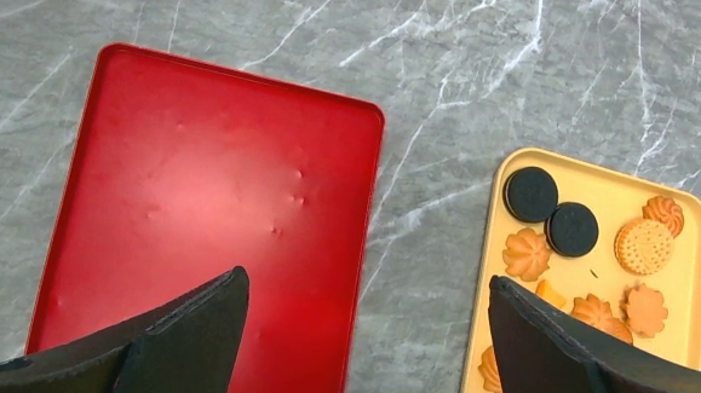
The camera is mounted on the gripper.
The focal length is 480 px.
Which direction, right or left, would a robot push the yellow tray at (614, 195) to get it to the red tray at (211, 169)?
[A] left
[B] right
=> [A] left
Image-space vertical direction needed to move the orange flower cookie at (526, 254) onto the red tray at (211, 169): up or down?
[A] down
[B] up
=> [B] up
Moving the red tray at (211, 169) toward the orange-brown cookie at (644, 243): is that a move to the left or to the right in this view?
[A] left
[B] right
=> [B] right
Someone wants to drag the orange-brown cookie at (644, 243) to the orange flower cookie at (526, 254). Do they drag it right or left in the picture?
[A] right
[B] left
=> [B] left
The direction from the red tray at (211, 169) to the orange-brown cookie at (644, 243) in the image: down or up?
[A] down
[B] up
=> [A] down
From what you can see, is the orange-brown cookie at (644, 243) narrow enough to fit between fingers opened to 2 centimetres?
[A] Yes
[B] No
=> [B] No
Direction in the image for moving the yellow tray at (614, 195) to the orange flower cookie at (526, 254)? Choose up or down.
[A] up
[B] down
=> [B] down
